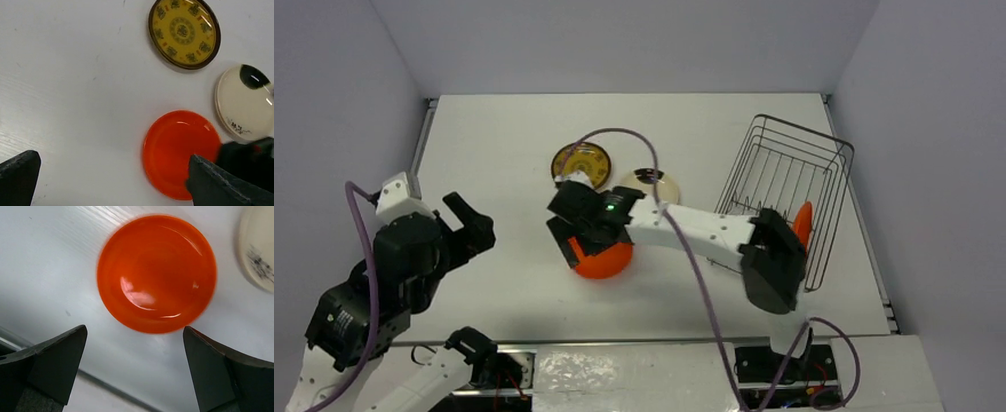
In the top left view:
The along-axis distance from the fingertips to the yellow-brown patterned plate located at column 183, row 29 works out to 39.2 centimeters.
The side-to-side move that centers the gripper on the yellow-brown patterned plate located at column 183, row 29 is 11.7 centimeters to the right.
